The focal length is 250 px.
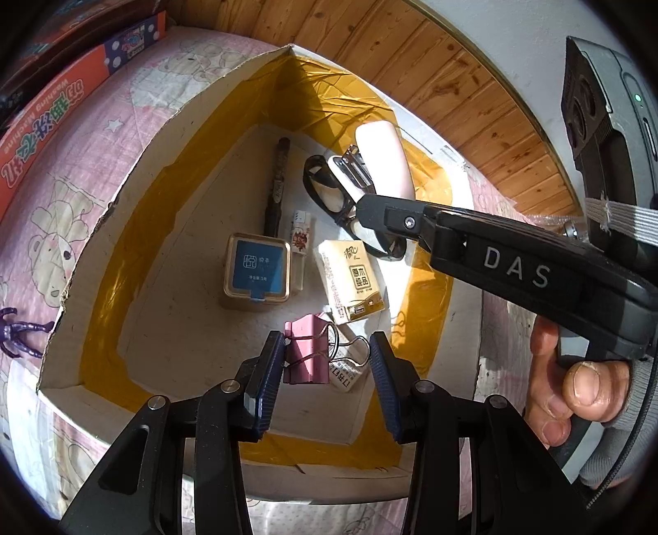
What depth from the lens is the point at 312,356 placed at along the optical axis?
106 millimetres

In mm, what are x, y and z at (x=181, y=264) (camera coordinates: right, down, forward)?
(-122, -6, 188)

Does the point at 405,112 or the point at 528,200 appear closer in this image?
the point at 405,112

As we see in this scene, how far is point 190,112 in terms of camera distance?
0.11 metres

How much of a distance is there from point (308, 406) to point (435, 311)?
0.14m

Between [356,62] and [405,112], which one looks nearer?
[405,112]

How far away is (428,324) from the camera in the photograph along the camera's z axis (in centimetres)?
20.3

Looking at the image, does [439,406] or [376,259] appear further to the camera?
[376,259]

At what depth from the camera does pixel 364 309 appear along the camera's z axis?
221 millimetres

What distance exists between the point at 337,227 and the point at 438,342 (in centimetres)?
15.7

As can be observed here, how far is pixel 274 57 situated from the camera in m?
0.16

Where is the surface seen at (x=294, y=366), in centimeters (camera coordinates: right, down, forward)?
(-1.4, 4.3, 11.0)

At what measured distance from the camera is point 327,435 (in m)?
0.20

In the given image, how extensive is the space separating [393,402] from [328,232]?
21.0 centimetres

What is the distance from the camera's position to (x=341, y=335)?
9.10 inches

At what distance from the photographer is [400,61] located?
1.163 ft

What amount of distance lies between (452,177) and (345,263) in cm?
15.6

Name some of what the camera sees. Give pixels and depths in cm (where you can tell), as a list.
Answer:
- blue-topped tin [257, 268]: 16.9 cm
- pink binder clip [307, 350]: 10.8 cm
- tissue pack [353, 280]: 22.3 cm
- stapler [382, 161]
- black glasses [324, 181]
- black marker [276, 189]: 23.8 cm
